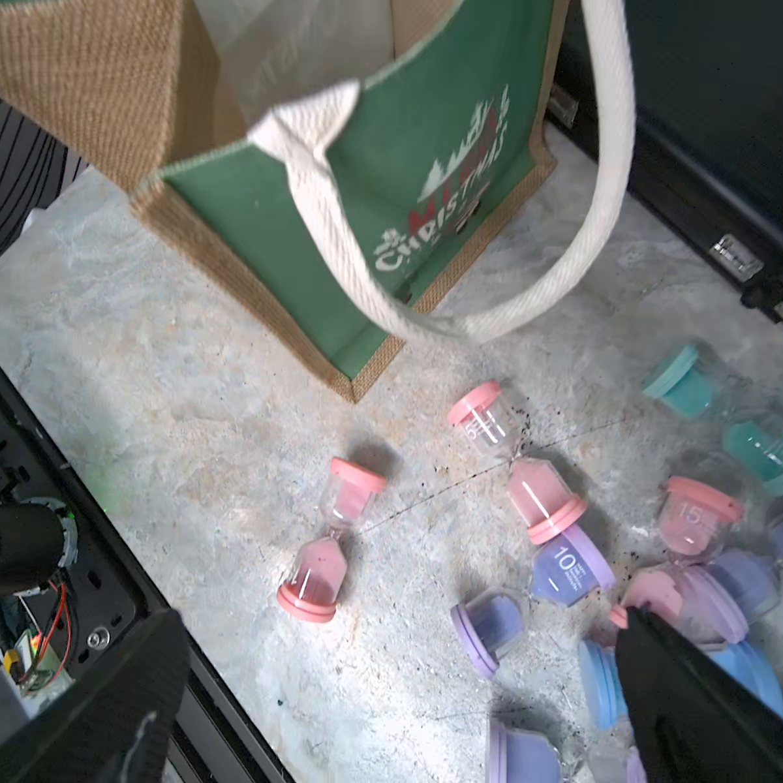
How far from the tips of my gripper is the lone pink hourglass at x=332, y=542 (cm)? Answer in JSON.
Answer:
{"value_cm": 23.9}
